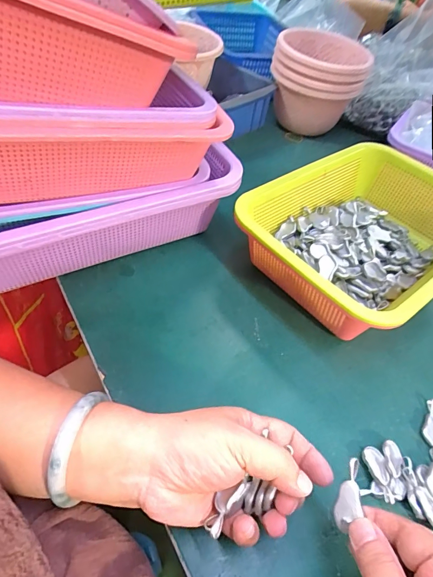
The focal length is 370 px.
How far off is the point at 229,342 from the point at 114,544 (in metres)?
0.180

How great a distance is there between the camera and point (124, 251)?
403 millimetres

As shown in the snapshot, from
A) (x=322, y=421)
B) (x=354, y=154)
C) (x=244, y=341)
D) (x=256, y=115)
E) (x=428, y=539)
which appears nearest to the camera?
(x=428, y=539)

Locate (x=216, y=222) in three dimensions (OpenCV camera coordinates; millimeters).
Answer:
(0, -84, 464)

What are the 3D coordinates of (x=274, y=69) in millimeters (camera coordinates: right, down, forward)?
(95, -357, 601)

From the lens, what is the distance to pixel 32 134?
25.2cm

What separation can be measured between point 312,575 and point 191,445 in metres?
0.131

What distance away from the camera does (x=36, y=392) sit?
0.782 ft

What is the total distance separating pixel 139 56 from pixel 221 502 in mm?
307

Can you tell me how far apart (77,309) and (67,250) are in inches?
2.36

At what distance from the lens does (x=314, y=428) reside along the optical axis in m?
0.308

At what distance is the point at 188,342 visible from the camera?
350mm

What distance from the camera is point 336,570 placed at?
24.6 cm

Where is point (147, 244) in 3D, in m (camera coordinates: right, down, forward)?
(-0.078, -0.049, 0.414)

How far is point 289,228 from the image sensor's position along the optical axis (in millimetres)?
423

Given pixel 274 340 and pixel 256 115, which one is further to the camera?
pixel 256 115

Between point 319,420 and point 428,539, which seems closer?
point 428,539

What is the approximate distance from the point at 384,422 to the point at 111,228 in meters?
0.295

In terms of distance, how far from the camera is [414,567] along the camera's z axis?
193 millimetres

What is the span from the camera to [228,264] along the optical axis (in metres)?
0.423

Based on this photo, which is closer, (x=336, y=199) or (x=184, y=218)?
(x=184, y=218)

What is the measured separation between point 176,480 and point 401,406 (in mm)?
223

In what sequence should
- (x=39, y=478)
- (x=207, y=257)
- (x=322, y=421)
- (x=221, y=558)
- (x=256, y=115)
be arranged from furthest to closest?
(x=256, y=115)
(x=207, y=257)
(x=322, y=421)
(x=221, y=558)
(x=39, y=478)
